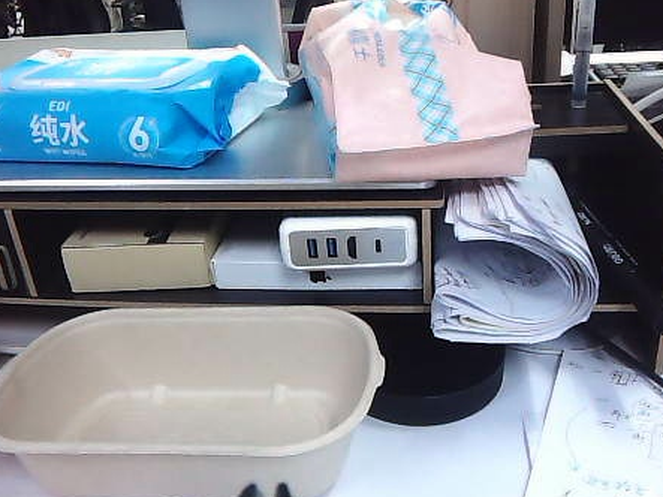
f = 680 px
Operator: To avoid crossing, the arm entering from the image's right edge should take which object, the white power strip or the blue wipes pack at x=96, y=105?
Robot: the white power strip
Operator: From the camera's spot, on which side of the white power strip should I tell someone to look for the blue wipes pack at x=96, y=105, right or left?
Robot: left
